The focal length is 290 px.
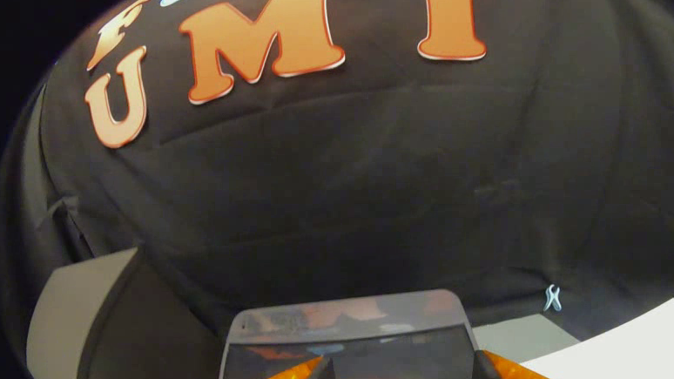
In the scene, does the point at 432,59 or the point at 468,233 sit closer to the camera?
the point at 432,59

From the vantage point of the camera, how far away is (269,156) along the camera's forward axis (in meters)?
0.70

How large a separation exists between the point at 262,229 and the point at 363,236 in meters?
0.30

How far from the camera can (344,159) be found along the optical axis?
2.293ft

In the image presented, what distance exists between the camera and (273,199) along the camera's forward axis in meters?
0.77

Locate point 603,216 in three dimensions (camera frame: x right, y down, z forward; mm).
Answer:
(865, 44, 643)

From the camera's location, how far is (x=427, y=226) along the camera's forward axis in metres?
0.79

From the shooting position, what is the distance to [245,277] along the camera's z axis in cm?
93.4

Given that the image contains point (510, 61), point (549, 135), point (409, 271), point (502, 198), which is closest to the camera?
point (510, 61)

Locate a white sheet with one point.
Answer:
(650, 360)

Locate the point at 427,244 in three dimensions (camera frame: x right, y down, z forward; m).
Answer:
(0.277, 0.189, 0.825)

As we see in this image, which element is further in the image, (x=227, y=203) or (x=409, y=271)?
(x=409, y=271)

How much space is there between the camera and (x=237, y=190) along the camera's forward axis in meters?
0.76

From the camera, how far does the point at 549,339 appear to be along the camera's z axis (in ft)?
2.85

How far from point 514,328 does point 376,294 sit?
75.7 cm

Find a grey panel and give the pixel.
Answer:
[73,317]

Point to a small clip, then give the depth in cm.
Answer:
[552, 298], 92.0 cm

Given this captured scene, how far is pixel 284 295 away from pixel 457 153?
799 millimetres

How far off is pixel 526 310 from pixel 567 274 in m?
0.32

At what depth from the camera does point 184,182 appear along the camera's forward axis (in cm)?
74.9
